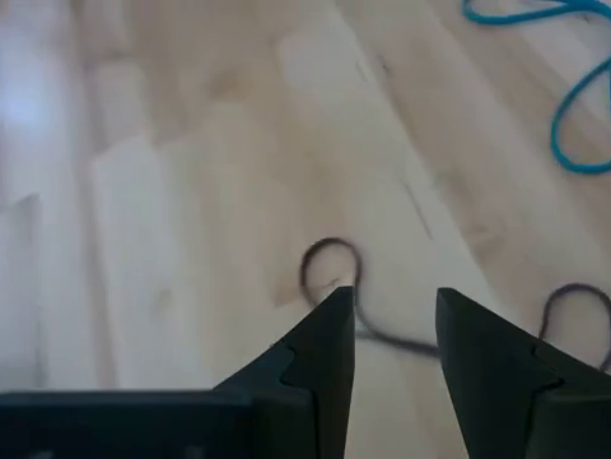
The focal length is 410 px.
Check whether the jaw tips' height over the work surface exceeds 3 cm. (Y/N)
Y.
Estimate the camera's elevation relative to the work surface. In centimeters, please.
About 17.2 cm.
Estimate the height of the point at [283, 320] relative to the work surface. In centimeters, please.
About 0.0 cm.
